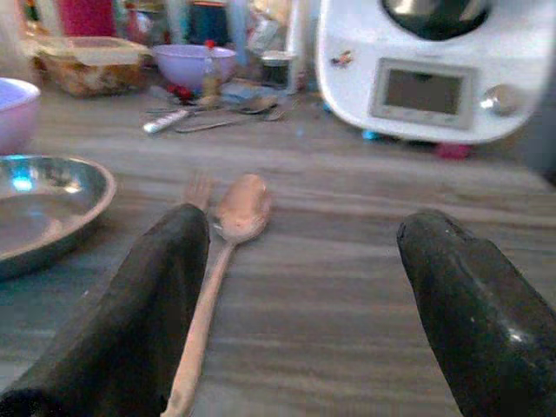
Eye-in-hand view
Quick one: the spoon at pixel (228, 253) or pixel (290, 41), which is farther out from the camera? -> pixel (290, 41)
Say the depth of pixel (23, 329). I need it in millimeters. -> roughly 172 millimeters
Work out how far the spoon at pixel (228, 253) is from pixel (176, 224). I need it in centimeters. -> roughly 15.1 centimeters
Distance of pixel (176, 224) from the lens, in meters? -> roughly 0.083 meters
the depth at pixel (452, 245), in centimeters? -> roughly 7.5 centimeters
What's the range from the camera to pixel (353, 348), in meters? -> roughly 0.177 meters
